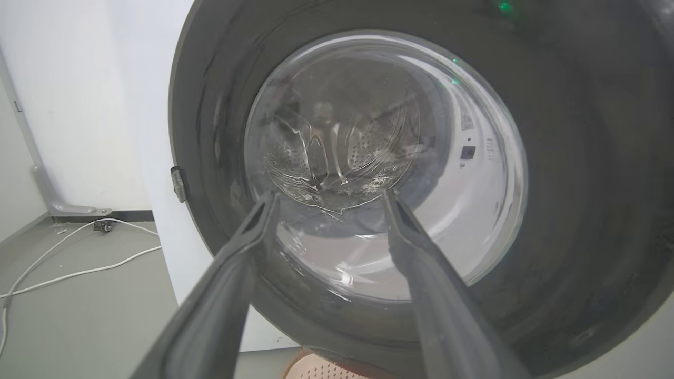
[request] In this picture, how far from the camera is the surface at (70, 52)?
[reply] Its depth is about 756 mm.
[request] In three-dimensional space, how far apart are the surface at (599, 365) and the surface at (80, 242)?
[reply] Around 1610 mm.
[request] depth check: the surface at (416, 166) vs the surface at (80, 242), which is farther
[reply] The surface at (80, 242) is farther.
[request] Could you tell me how far apart the surface at (355, 226) and the surface at (416, 166) really are?
[reply] They're about 154 mm apart.
[request] Next: depth of the surface at (131, 293) minus depth of the surface at (461, 235).
[reply] It's 233 mm deeper.
[request] distance camera the surface at (599, 365)
[reply] It's 578 mm away.
[request] what depth is the surface at (355, 226) at
[reply] I'd estimate 482 mm.
[request] how far is it the surface at (131, 293) to the surface at (70, 52)
[reply] I get 760 mm.
